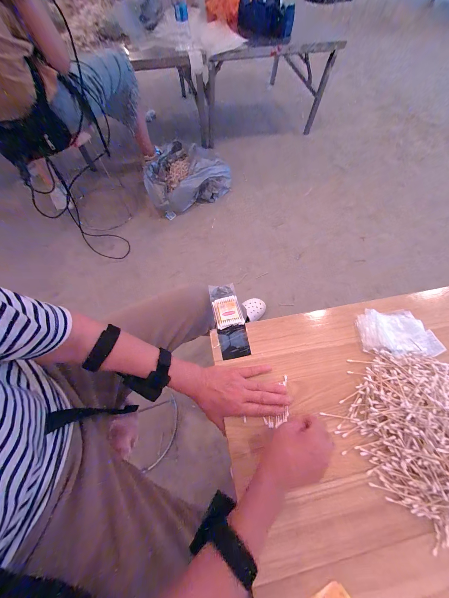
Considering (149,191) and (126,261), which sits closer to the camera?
(126,261)

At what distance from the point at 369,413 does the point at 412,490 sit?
119 millimetres

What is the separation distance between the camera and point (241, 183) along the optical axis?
131.1cm

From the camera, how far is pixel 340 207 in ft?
4.278

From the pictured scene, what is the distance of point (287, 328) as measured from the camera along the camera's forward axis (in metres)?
0.447

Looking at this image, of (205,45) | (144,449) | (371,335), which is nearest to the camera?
(371,335)

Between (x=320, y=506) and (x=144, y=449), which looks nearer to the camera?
(x=320, y=506)

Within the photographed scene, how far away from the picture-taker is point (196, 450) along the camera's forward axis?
2.573ft

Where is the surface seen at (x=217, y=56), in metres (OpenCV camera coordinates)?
(-0.035, -1.246, 1.055)

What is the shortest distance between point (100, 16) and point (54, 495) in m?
1.901

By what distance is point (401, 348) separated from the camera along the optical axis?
0.423 meters

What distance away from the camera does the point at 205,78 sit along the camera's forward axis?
1172mm

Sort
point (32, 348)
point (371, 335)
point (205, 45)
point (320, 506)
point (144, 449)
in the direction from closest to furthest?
point (32, 348), point (320, 506), point (371, 335), point (144, 449), point (205, 45)

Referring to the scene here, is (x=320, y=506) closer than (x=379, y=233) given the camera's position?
Yes

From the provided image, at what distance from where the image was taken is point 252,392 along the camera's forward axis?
1.224 ft

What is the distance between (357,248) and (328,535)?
1.255m

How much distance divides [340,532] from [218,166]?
148.3cm

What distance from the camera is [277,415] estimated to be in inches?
14.92

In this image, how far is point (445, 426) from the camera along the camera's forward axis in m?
0.343

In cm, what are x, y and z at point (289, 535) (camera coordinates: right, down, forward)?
(10.1, 36.8, 31.9)

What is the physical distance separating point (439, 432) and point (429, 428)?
0.044 ft

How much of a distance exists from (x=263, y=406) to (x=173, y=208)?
1149mm

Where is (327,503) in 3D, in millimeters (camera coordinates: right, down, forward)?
(169, 336, 336)
